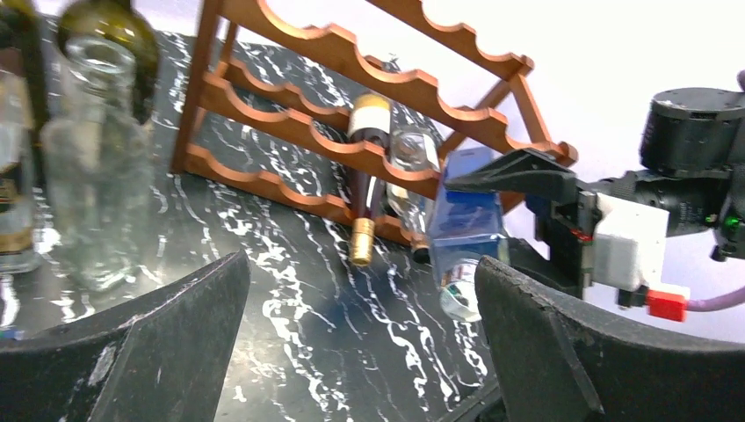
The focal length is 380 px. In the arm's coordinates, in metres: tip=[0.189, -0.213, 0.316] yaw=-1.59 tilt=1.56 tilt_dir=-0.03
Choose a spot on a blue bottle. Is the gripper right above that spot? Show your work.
Blue bottle: at (464, 228)
Spot straight below the gripper: (204, 409)
Offset right in the image ≈ 0.146 m
Offset up in the image ≈ 0.119 m
Image right, in the arm's axes = (cos(yaw), sin(yaw)) = (cos(-1.59), sin(-1.59)) = (-0.019, -1.000)
Image up, in the arm's axes = (-sin(yaw), cos(yaw)) = (1.000, -0.019)
Move = offset right · image right + offset up · image up = 0.146 · (-0.019, -1.000) + 0.119 · (1.000, -0.019) = (0.116, -0.148) m
Goal = tip + move = (0.189, -0.213) + (0.116, -0.148) = (0.305, -0.361) m
Length of the move = √(0.116² + (-0.148)²) = 0.188 m
Lined up (within 0.02 m)? 0.188 ≥ 0.02, so no
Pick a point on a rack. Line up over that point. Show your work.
Rack: at (477, 123)
Spot straight below the gripper: (204, 409)
Offset right in the image ≈ 0.175 m
Offset up in the image ≈ 0.257 m
Image right, in the arm's axes = (cos(yaw), sin(yaw)) = (cos(-1.59), sin(-1.59)) = (-0.019, -1.000)
Image up, in the arm's axes = (-sin(yaw), cos(yaw)) = (1.000, -0.019)
Move = offset right · image right + offset up · image up = 0.175 · (-0.019, -1.000) + 0.257 · (1.000, -0.019) = (0.254, -0.180) m
Goal = tip + move = (0.189, -0.213) + (0.254, -0.180) = (0.443, -0.393) m
Length of the move = √(0.254² + (-0.180)²) = 0.311 m
Lined up already (within 0.02 m)? 0.311 ≥ 0.02, so no
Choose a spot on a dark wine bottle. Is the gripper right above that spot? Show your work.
Dark wine bottle: at (94, 22)
Spot straight below the gripper: (204, 409)
Offset right in the image ≈ -0.174 m
Offset up in the image ≈ 0.212 m
Image right, in the arm's axes = (cos(yaw), sin(yaw)) = (cos(-1.59), sin(-1.59)) = (-0.019, -1.000)
Image up, in the arm's axes = (-sin(yaw), cos(yaw)) = (1.000, -0.019)
Move = offset right · image right + offset up · image up = -0.174 · (-0.019, -1.000) + 0.212 · (1.000, -0.019) = (0.215, 0.170) m
Goal = tip + move = (0.189, -0.213) + (0.215, 0.170) = (0.404, -0.043) m
Length of the move = √(0.215² + 0.170²) = 0.274 m
Lined up (within 0.02 m)? 0.274 ≥ 0.02, so no
